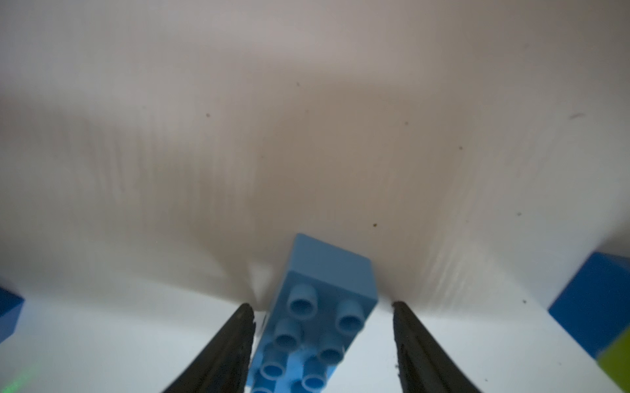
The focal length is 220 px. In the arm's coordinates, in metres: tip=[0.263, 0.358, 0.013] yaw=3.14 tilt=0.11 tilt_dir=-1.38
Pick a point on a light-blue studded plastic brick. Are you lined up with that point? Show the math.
Light-blue studded plastic brick: at (326, 298)
Spot straight below the gripper: (318, 319)
Error right in the picture ≈ 0.003 m
Error up in the picture ≈ 0.025 m
Picture right, in the arm's axes = (cos(yaw), sin(yaw)) = (cos(3.14), sin(3.14)) = (-1.000, 0.002)
Picture up, in the arm's axes = (-sin(yaw), cos(yaw)) = (-0.002, -1.000)
Move = error right × picture right + error up × picture up = 0.003 × (-1.000, 0.002) + 0.025 × (-0.002, -1.000) = (-0.003, -0.025) m
Target = tip + move = (0.263, 0.358) + (-0.003, -0.025) = (0.260, 0.333) m
Distance to move = √((-0.003)² + (-0.025)²) = 0.025 m
Lined up (within 0.02 m)? 0.025 ≥ 0.02, so no
